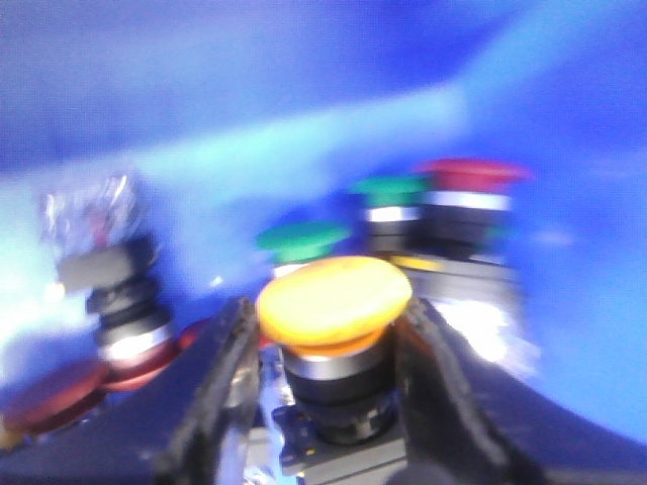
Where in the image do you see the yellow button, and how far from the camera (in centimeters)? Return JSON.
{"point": [334, 299], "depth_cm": 11.2}
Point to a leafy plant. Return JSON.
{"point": null}
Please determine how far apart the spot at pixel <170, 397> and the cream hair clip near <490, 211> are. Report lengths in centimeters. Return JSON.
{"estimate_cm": null}
